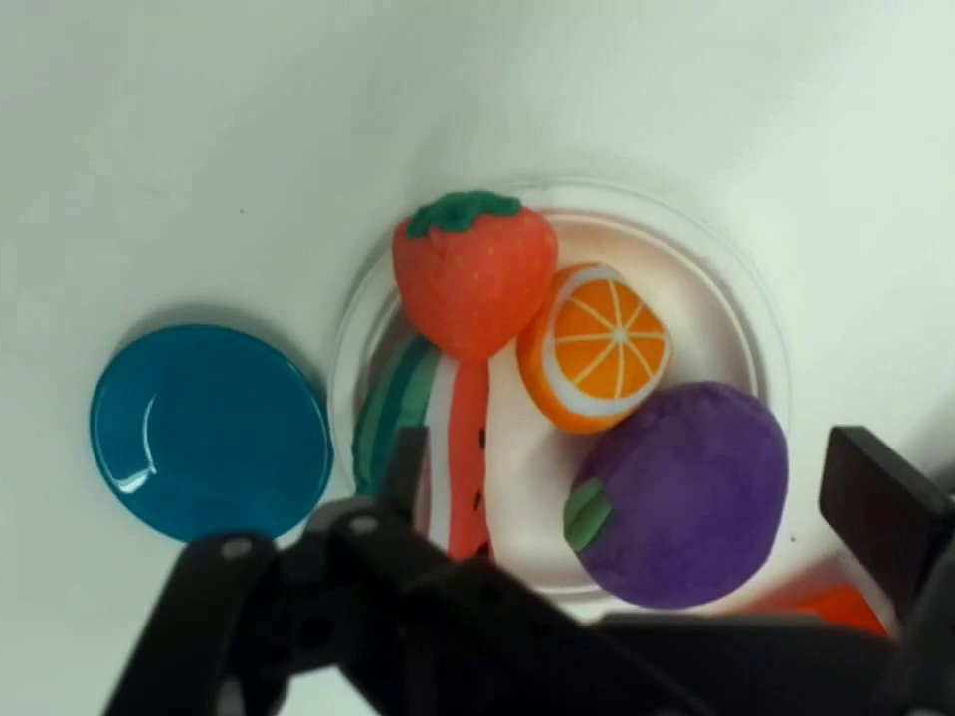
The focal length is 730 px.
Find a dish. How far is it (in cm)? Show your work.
Pixel: (210, 433)
Opposite edges: (91, 439), (326, 425)
Size in the image = sqrt((326 - 91)^2 + (439 - 425)^2) = 235 px
Real size: about 9.7 cm
Distance = focal length * real size / size in the image = 730 * 9.7 / 235 = 30.1 cm
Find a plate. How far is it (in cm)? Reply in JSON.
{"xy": [706, 320], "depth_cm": 28.3}
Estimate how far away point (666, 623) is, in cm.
9.7
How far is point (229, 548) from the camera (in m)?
0.107
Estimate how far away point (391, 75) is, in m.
0.269
